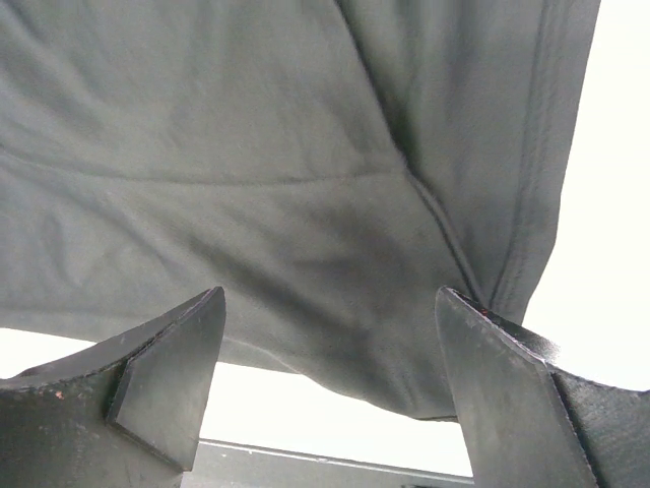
At what distance from the camera does the point at (90,441) appear? Answer in a sentence. -> As far as I can tell, the point at (90,441) is 6.8cm from the camera.
From the camera, how far is the point at (614,241)? Answer in a sentence. -> The distance from the camera to the point at (614,241) is 13.9cm.
Find the distance between the point at (575,176) and the point at (322,462). Answer in a sentence. -> The segment joining the point at (575,176) and the point at (322,462) has a length of 19.7cm.
For this image, determine the depth of the point at (575,176). Answer in a sentence. -> In this image, the depth of the point at (575,176) is roughly 13.3cm.
How far back from the lens is the point at (245,86)? Answer in a sentence. -> The distance from the camera to the point at (245,86) is 14.6cm.
The point at (517,186) to the point at (614,241), how far? Answer in a sentence. -> A string stretched from the point at (517,186) to the point at (614,241) would measure 4.0cm.
Find the distance between the point at (322,462) and the camera. Tell me briefly. -> The camera depth at the point at (322,462) is 23.0cm.
